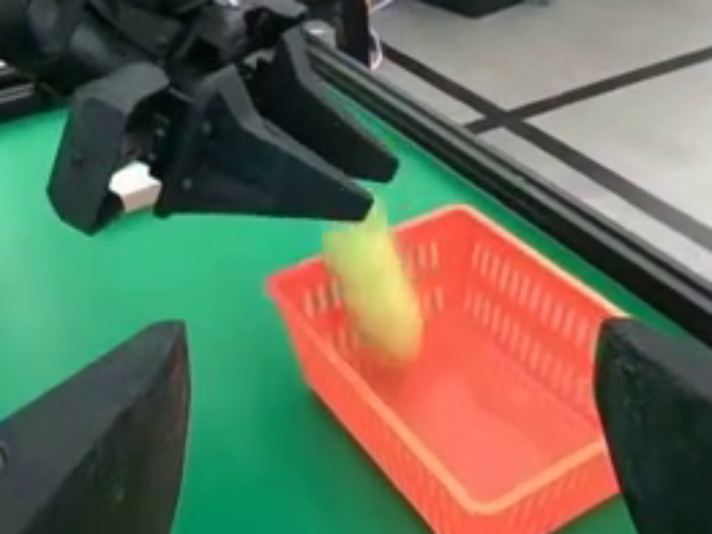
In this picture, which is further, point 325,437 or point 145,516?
point 325,437

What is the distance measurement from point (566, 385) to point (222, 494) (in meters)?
0.152

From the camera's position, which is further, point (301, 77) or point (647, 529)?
point (301, 77)

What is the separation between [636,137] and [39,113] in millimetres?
1737

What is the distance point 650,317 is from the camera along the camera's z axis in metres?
0.436

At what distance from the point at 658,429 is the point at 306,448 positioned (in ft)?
0.956

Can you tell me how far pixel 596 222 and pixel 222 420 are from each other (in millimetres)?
227

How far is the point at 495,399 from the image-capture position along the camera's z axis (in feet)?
1.290

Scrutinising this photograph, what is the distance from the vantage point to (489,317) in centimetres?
42.1

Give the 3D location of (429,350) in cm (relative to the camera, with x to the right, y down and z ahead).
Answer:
(3.3, 3.8, 41.7)

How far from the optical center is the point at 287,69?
0.365 m

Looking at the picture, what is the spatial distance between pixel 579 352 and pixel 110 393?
321mm

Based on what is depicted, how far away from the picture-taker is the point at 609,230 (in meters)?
0.472

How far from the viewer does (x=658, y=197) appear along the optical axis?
6.226 feet

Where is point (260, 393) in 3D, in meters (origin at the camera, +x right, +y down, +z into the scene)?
(-0.043, 0.056, 0.398)

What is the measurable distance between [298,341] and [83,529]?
297 mm

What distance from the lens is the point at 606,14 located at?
107.75 inches

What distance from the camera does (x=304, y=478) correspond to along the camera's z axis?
360 mm

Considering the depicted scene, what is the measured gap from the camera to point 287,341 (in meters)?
0.427

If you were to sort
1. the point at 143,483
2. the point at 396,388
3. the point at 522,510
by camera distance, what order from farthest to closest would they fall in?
1. the point at 396,388
2. the point at 522,510
3. the point at 143,483

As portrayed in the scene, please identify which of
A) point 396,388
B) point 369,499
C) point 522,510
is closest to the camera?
point 522,510

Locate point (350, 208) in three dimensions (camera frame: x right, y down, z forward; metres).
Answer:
(-0.003, -0.022, 0.328)

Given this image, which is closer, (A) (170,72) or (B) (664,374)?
(B) (664,374)
